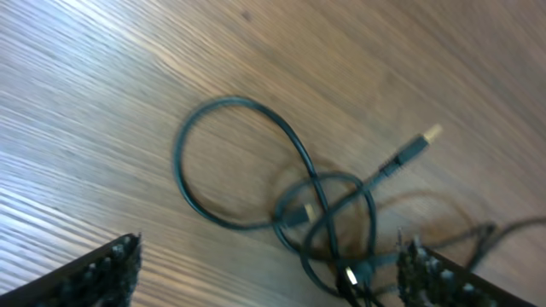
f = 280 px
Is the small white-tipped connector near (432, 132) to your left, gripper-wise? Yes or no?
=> No.
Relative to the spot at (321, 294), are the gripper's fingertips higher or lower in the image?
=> Higher.
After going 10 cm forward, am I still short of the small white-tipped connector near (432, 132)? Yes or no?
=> Yes.
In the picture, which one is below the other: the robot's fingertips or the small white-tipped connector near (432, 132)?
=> The robot's fingertips.
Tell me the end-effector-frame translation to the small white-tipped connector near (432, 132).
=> Right: 15.3 cm / down: 2.5 cm / forward: 17.6 cm.
